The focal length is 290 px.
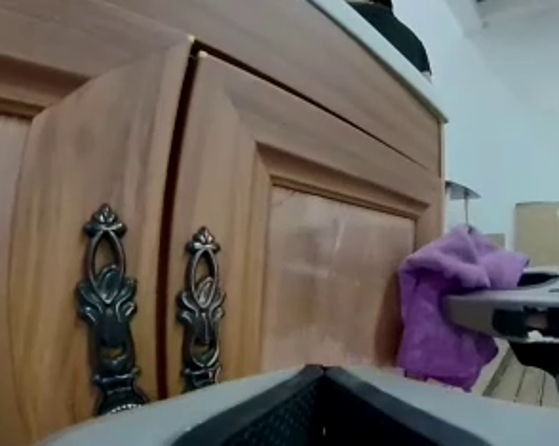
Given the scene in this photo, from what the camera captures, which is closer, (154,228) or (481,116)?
(154,228)

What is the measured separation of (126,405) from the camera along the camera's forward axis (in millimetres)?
92

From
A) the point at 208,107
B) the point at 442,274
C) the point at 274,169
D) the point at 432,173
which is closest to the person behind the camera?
the point at 208,107

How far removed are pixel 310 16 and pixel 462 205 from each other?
2149 mm

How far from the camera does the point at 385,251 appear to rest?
220mm

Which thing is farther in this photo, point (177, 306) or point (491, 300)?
point (491, 300)

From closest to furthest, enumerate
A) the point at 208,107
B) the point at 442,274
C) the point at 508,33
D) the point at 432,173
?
the point at 208,107 → the point at 442,274 → the point at 432,173 → the point at 508,33

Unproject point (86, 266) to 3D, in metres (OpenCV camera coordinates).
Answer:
(-0.066, 0.014, 0.091)

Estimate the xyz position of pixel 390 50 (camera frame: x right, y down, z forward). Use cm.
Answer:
(9.4, -15.5, 21.9)

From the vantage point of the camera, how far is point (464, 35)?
81.84 inches

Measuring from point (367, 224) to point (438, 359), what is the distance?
131 mm

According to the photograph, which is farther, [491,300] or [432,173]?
[432,173]

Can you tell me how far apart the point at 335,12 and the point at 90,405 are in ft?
0.846

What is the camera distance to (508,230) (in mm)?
1749

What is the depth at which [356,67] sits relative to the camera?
19.3cm

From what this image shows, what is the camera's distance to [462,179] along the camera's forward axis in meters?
2.051

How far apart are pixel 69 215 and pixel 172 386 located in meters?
0.075

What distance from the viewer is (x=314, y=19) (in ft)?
0.546

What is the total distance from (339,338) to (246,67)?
6.85 inches

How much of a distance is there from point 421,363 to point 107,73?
0.917 feet

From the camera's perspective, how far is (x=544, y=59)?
1547 millimetres

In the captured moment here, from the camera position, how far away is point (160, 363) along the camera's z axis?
0.105 metres

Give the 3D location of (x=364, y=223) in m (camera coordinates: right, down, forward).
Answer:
(0.061, 0.000, 0.203)
